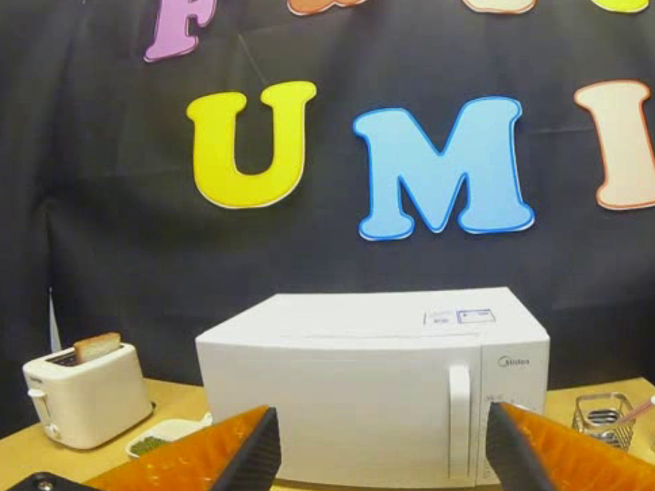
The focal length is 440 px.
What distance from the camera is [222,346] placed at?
489 millimetres

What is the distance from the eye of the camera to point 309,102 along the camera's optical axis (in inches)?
36.50

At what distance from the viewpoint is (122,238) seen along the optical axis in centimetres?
101.0

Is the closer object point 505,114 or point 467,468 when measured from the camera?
point 467,468

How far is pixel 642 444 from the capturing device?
1.452 ft

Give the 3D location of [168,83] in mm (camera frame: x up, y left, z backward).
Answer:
(467, 420, -1015)

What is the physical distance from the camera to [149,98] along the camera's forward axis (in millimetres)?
1021

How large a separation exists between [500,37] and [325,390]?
86.1 cm

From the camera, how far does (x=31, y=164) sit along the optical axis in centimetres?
97.8

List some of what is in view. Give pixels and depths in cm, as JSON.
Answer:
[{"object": "toaster", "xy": [88, 392], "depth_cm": 61.1}, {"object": "closed microwave", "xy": [371, 388], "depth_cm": 44.0}]

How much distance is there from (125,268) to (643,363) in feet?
3.803

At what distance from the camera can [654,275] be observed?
64.4 cm

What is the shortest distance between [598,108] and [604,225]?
0.888 ft

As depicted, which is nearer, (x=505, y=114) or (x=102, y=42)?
(x=505, y=114)

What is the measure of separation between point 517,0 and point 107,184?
1105 millimetres

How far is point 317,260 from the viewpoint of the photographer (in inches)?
35.94

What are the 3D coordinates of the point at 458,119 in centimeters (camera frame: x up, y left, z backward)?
(29.0, -25.6, -82.5)

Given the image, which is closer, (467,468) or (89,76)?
(467,468)
